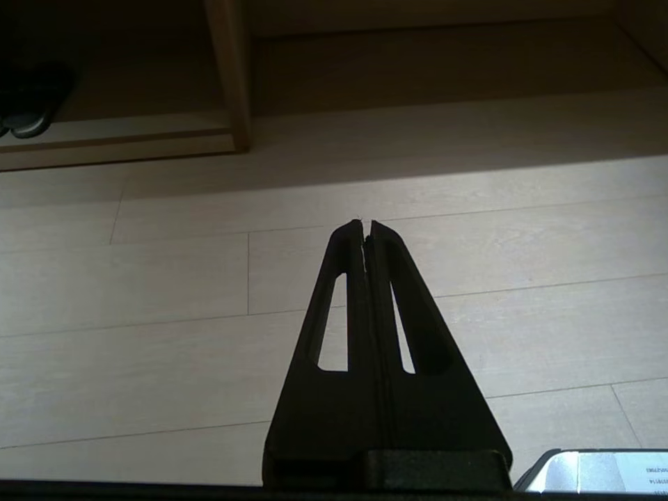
The range from the camera to the spot at (x=289, y=31) is 139 cm.
From the viewpoint of this photo, the spot at (x=591, y=329) is 81 cm away.
The depth of the spot at (x=88, y=161) is 106 cm.
